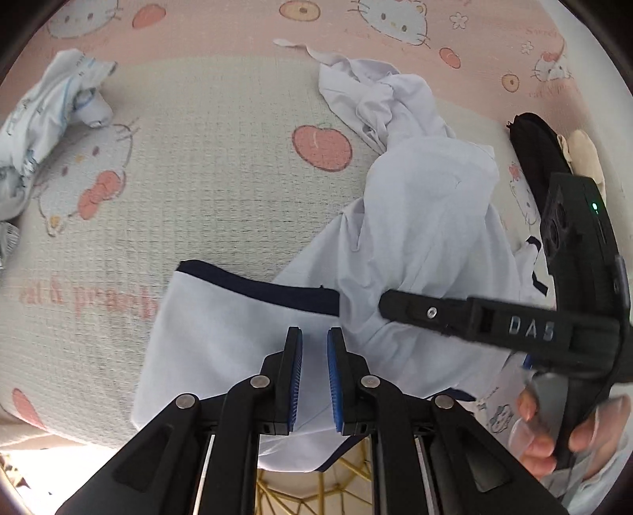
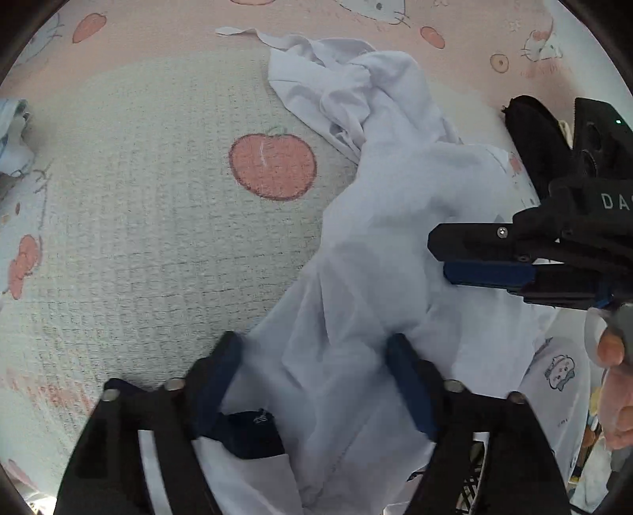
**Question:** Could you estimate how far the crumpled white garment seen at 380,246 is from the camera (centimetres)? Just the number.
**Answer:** 13.0

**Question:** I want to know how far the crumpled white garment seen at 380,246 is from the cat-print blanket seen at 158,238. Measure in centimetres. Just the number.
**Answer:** 13.6

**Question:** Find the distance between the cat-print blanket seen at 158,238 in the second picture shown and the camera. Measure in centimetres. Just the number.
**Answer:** 13.3

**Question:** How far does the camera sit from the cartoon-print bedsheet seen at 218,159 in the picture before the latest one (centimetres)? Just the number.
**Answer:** 20.3

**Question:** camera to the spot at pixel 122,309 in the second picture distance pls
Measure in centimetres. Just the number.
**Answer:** 12.0

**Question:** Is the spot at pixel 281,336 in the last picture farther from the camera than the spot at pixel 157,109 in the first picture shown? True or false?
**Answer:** False

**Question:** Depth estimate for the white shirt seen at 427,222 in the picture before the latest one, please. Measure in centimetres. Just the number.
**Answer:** 15.0

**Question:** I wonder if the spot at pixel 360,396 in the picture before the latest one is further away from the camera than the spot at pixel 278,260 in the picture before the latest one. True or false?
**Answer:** False

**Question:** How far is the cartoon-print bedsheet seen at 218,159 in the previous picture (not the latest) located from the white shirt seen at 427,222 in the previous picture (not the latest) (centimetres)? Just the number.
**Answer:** 19.1

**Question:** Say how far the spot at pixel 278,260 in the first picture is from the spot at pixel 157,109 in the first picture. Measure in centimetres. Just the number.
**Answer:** 23.5

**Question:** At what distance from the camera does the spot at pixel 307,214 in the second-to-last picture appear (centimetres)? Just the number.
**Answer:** 20.6

